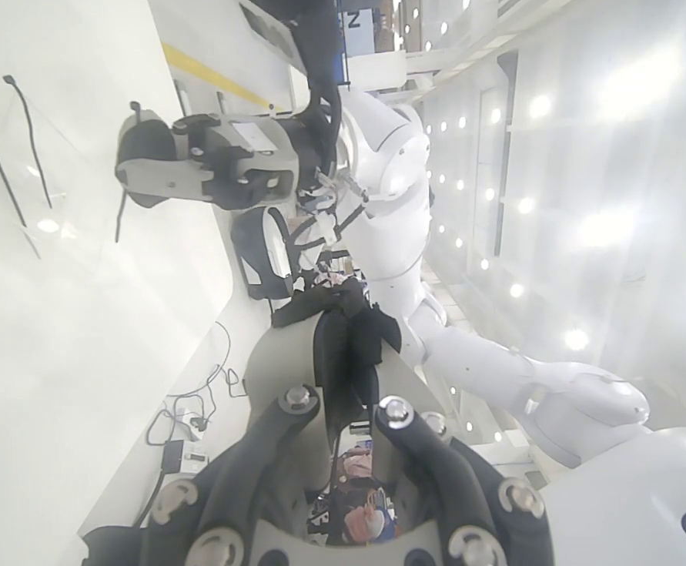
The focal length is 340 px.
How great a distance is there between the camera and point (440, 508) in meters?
0.063

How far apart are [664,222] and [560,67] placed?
8.020 ft

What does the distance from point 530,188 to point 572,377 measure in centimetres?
569.4

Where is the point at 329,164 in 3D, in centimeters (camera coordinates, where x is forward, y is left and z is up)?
(31.3, 1.0, 9.9)

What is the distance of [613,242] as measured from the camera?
422.3 centimetres

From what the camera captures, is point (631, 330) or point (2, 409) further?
point (631, 330)

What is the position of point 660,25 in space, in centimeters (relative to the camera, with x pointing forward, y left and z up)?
(378.8, -329.8, 261.4)

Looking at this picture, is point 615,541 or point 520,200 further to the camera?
point 520,200

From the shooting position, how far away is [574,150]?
4595mm

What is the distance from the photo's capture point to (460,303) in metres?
6.781

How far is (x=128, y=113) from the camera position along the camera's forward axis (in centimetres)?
44.6

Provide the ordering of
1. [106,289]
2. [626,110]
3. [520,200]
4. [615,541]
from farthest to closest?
1. [520,200]
2. [626,110]
3. [106,289]
4. [615,541]

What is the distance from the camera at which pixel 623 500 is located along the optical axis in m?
0.256

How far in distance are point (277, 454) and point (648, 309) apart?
5.318 meters

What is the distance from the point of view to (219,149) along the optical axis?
25.4 cm

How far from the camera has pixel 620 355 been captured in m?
4.213

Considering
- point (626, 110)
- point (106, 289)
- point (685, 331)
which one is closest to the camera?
point (106, 289)

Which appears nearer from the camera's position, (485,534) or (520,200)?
(485,534)

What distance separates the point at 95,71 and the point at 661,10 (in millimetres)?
5512

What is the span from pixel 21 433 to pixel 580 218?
556.2 centimetres

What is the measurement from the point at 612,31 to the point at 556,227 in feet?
7.208

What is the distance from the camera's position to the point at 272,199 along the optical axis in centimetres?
28.5

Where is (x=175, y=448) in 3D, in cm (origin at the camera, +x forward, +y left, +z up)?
(140.5, 70.9, -71.1)
